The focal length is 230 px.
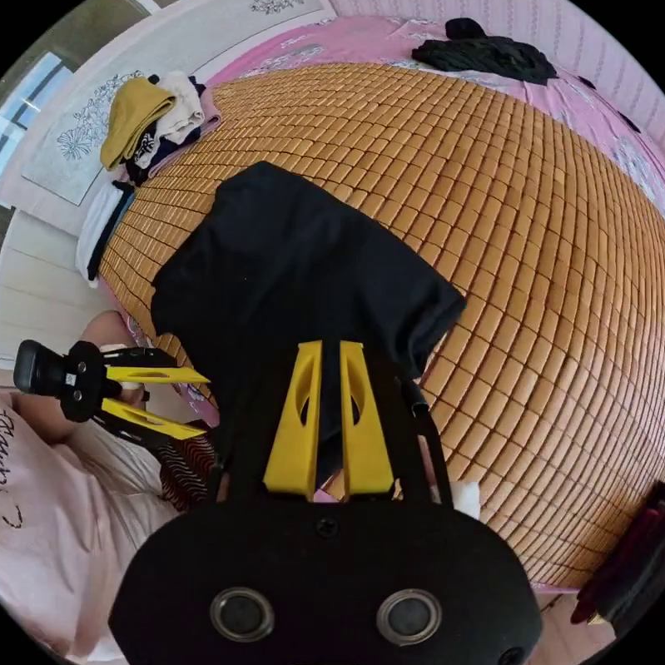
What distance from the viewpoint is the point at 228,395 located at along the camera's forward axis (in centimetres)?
28.3

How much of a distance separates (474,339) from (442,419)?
0.09 metres

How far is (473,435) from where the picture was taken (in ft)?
0.68

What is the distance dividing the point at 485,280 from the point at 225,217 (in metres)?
0.37

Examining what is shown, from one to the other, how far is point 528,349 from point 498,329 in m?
0.04

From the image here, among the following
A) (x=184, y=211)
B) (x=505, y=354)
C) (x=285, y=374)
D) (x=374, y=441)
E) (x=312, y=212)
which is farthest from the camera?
(x=184, y=211)

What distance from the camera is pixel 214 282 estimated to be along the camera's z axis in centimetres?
31.1

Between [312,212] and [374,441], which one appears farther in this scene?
[312,212]

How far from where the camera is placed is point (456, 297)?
0.738 feet

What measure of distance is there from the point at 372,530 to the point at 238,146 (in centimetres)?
59.5

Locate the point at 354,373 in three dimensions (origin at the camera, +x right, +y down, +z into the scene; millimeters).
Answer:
(9, 17, 96)

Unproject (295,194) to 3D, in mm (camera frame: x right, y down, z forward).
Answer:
(-49, -188, 287)

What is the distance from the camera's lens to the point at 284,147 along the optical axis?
345 mm

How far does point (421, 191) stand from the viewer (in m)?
0.27

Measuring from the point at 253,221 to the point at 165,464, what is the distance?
0.51 meters

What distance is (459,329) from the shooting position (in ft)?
0.77

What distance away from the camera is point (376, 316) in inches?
9.42

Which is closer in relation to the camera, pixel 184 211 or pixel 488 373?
pixel 488 373

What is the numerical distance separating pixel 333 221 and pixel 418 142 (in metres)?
0.22

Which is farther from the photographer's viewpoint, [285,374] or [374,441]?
[285,374]

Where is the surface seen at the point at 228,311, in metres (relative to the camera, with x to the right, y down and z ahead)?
(-0.140, -0.029, 0.296)

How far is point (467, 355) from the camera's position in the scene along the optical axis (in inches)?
8.89

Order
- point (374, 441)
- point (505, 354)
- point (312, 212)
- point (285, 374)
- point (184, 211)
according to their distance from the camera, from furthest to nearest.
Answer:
point (184, 211), point (312, 212), point (505, 354), point (285, 374), point (374, 441)
